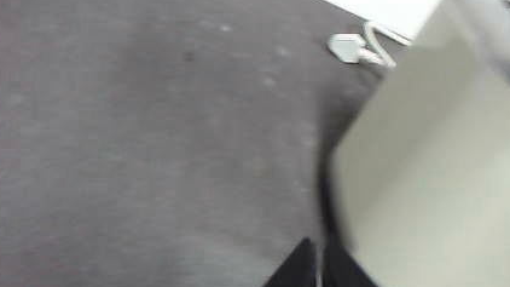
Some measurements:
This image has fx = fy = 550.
The toaster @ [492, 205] on the left side of the tool? True or false?
false
I need the approach-axis distance from the fingertips to the toaster.
162 mm
